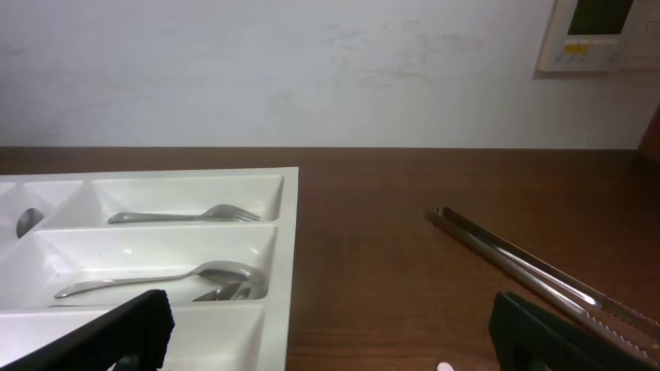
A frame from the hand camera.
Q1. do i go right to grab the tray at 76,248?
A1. no

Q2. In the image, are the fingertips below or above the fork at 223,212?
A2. below

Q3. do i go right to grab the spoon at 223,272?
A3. no

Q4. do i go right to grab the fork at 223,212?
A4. no

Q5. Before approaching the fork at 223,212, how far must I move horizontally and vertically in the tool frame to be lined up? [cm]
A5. 13.4cm to the left, 13.8cm down

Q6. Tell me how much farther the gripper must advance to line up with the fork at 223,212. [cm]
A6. about 29.8cm

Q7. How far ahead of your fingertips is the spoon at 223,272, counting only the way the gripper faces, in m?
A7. about 0.191m

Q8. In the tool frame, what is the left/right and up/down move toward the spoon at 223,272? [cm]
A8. 10.4cm to the left, 14.5cm down

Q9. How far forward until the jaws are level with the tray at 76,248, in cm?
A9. about 20.3cm

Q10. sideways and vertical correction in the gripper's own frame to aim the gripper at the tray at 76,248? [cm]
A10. 25.4cm to the left, 12.7cm down

